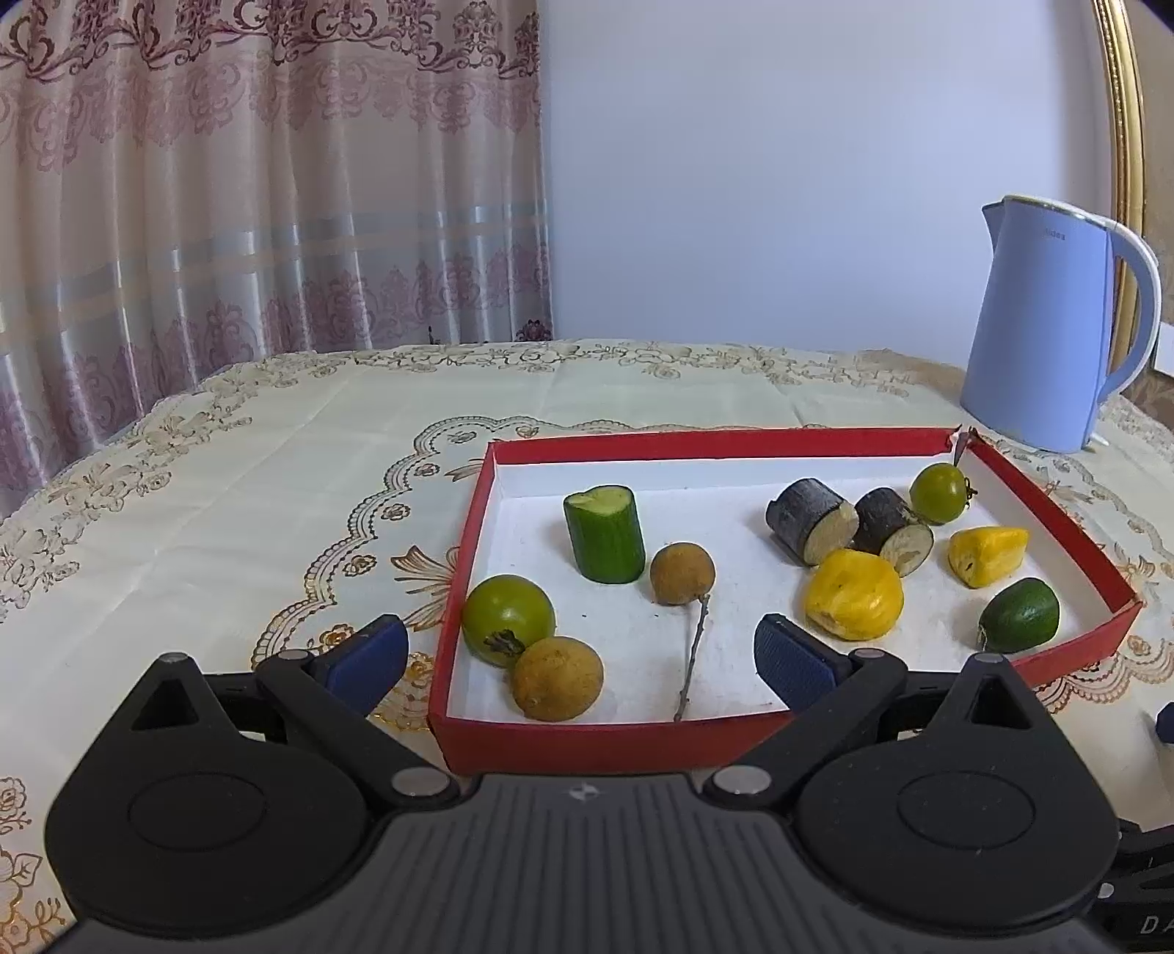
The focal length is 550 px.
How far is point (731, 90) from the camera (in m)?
0.901
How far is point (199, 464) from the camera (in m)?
0.372
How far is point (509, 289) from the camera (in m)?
1.265
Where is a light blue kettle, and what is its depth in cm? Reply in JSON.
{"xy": [1037, 385], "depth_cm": 36.5}
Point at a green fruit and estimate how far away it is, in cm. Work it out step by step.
Location: (507, 614)
Endpoints: (468, 645), (540, 589)
Apparent size = sqrt((540 - 468)^2 + (645 - 589)^2) = 91 px
Physical size: about 3.4 cm
Depth = focal length * physical size / apparent size = 550 * 3.4 / 91 = 20.5 cm
